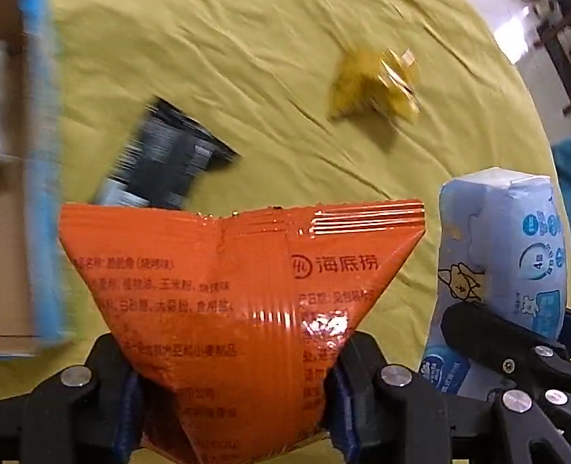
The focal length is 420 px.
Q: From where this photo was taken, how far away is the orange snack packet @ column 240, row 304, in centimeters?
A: 8.1 centimeters
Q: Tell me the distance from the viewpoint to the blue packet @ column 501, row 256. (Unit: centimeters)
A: 13.4 centimeters
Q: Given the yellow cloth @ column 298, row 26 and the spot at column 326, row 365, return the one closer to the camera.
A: the spot at column 326, row 365
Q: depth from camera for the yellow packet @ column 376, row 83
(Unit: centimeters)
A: 33.6 centimeters
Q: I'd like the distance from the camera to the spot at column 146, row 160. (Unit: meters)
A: 0.293 meters
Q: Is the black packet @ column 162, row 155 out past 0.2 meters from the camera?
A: yes
